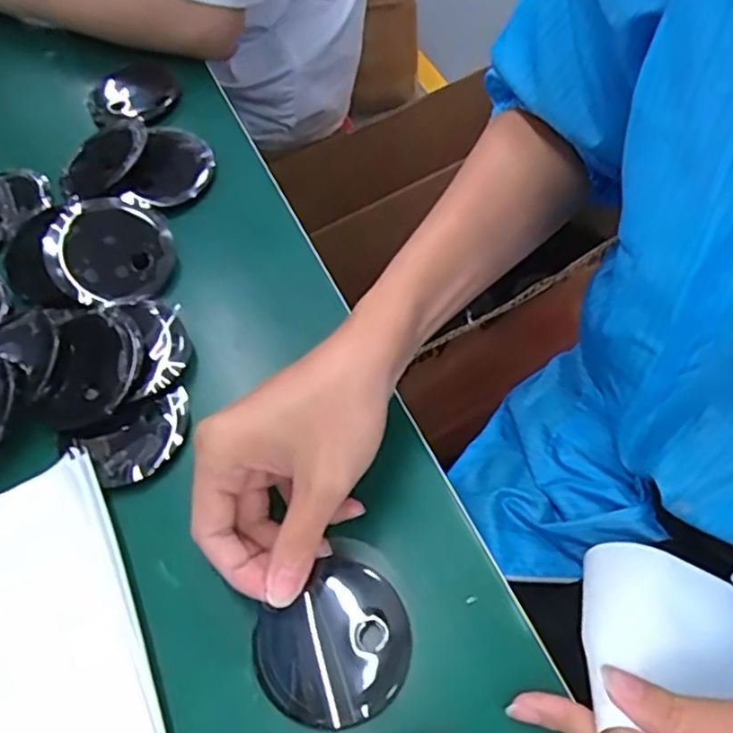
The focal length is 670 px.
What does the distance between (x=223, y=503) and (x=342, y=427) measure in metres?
0.070

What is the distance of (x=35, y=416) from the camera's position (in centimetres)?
40.6

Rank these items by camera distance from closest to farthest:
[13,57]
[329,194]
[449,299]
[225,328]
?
[449,299]
[225,328]
[13,57]
[329,194]

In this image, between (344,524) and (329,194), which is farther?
(329,194)

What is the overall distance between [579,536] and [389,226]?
684 mm

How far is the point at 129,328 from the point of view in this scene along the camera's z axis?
42.4 cm

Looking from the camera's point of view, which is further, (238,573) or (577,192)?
(577,192)

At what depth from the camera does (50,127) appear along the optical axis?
2.238 feet

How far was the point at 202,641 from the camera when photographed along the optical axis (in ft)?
1.151

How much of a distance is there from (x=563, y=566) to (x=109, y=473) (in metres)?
0.314

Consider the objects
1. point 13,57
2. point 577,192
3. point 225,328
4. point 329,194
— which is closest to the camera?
point 577,192

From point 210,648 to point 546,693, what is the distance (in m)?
0.170

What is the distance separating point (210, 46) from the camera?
59.0cm

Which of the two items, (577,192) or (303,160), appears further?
(303,160)

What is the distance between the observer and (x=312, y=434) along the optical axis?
31.2 centimetres

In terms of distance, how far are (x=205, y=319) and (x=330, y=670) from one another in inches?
9.51

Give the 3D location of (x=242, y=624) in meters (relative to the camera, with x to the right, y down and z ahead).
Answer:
(-0.064, 0.132, 0.340)

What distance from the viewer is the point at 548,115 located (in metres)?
0.377

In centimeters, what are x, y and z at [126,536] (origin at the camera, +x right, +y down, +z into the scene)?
(-13.8, 9.8, 38.2)

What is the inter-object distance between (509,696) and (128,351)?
0.944ft

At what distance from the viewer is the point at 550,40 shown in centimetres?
34.5

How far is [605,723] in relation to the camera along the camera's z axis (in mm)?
284

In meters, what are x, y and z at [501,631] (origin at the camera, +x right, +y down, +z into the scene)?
(0.068, 0.134, 0.335)
